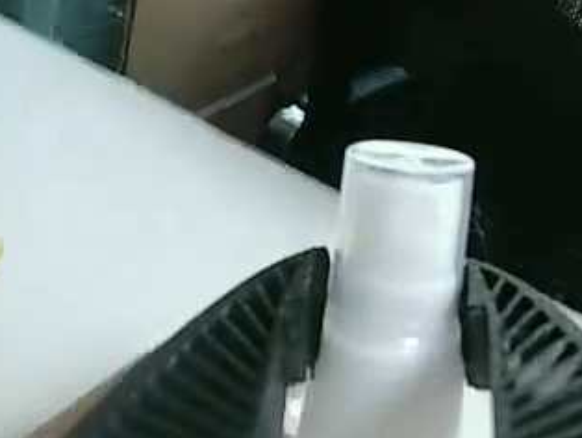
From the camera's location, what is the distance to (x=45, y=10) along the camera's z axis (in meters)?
1.005

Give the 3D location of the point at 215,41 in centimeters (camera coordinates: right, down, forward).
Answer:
(-10.9, -25.6, 121.9)

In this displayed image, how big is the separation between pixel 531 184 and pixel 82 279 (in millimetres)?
320

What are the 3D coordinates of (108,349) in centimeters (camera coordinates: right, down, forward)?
(-8.2, 5.9, 40.6)

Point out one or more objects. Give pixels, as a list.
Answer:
- white-topped clear plastic spray bottle [403,219]

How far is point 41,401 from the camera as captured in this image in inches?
14.78

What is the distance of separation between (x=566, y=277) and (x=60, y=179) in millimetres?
359

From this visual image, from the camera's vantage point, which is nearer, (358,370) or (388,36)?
(358,370)

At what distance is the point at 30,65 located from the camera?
0.607 m

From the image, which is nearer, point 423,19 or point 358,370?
point 358,370

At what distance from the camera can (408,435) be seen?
13.2 cm

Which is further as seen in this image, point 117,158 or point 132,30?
point 132,30

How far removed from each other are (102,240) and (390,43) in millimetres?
263

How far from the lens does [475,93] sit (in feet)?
1.922

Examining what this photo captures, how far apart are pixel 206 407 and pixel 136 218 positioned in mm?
398

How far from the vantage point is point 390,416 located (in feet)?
0.430

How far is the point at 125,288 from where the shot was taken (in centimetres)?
44.2

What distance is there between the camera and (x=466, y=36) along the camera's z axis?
0.568m
